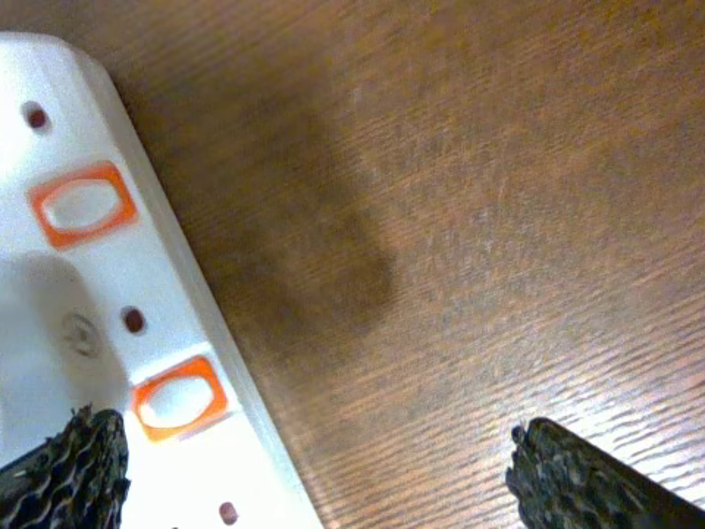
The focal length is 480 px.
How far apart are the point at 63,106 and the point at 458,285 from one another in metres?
0.12

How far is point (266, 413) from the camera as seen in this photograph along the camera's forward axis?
13.9 centimetres

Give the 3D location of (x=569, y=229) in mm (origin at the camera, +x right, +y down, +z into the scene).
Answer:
(62, -10, 139)

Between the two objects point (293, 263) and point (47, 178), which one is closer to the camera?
point (47, 178)

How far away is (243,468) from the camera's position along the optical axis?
0.12 m

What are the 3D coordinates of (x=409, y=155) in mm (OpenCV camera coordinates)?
(16, -31, 138)

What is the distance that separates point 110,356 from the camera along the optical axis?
102 mm

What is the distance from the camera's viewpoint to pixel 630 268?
0.458 feet

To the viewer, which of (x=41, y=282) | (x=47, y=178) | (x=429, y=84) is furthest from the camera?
(x=429, y=84)

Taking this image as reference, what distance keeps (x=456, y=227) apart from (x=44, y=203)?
0.358 feet

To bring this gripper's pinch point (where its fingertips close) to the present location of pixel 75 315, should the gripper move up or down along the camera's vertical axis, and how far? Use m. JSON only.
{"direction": "up", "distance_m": 0.024}

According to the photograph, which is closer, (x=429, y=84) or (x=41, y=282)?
(x=41, y=282)

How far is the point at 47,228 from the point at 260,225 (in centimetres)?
5.5

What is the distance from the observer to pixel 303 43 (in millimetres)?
136

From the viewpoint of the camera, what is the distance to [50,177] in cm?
11.4

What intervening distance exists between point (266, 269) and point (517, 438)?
88 millimetres

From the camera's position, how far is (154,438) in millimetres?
117

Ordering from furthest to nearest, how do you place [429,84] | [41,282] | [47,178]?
[429,84] > [47,178] > [41,282]

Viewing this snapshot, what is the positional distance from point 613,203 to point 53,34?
17.1cm

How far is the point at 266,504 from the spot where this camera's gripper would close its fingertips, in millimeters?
42

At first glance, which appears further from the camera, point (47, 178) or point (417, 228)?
point (417, 228)

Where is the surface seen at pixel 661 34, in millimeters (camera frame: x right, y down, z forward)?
(85, -63, 135)

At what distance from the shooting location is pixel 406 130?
13.7 cm

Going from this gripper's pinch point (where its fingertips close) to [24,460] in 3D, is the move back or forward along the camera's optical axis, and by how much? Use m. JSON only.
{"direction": "back", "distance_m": 0.028}

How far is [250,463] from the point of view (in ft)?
0.40

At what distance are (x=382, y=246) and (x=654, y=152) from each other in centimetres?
8.0

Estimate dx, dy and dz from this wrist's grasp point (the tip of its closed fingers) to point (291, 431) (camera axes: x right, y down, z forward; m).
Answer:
(-0.013, 0.016, 0.049)
